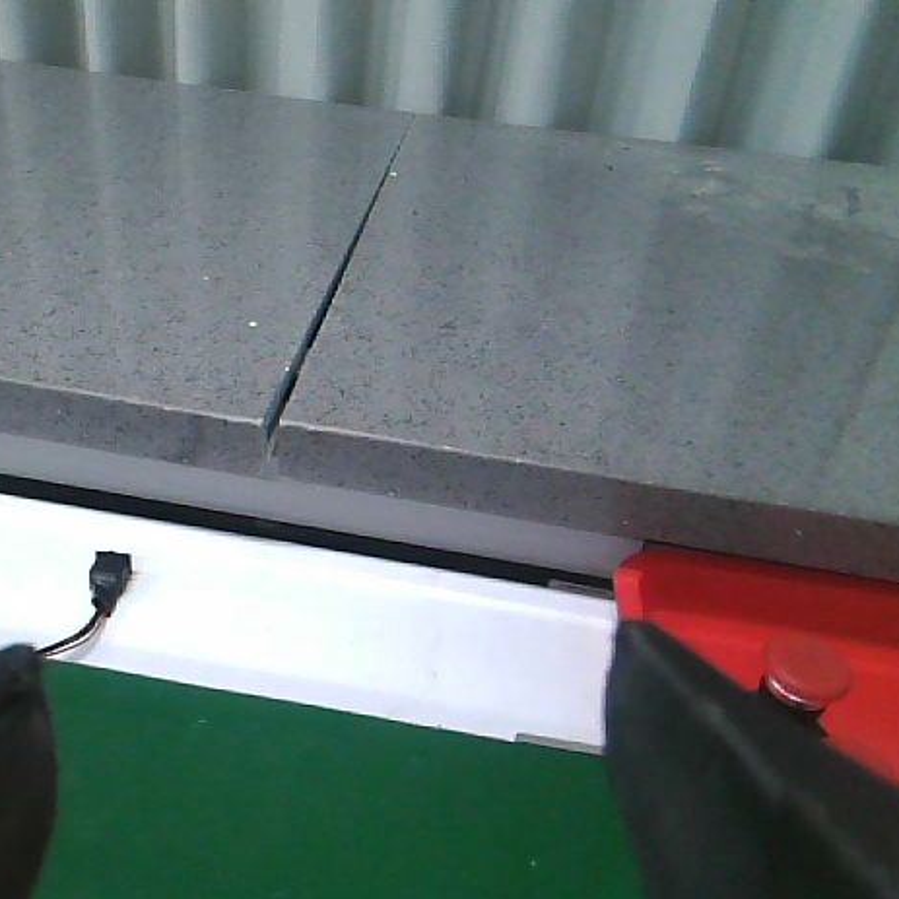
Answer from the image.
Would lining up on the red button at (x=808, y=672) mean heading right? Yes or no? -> Yes.
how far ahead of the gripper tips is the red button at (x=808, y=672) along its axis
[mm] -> Around 274 mm.
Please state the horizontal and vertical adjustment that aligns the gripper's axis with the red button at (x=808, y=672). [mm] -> 216 mm to the right, 177 mm down.
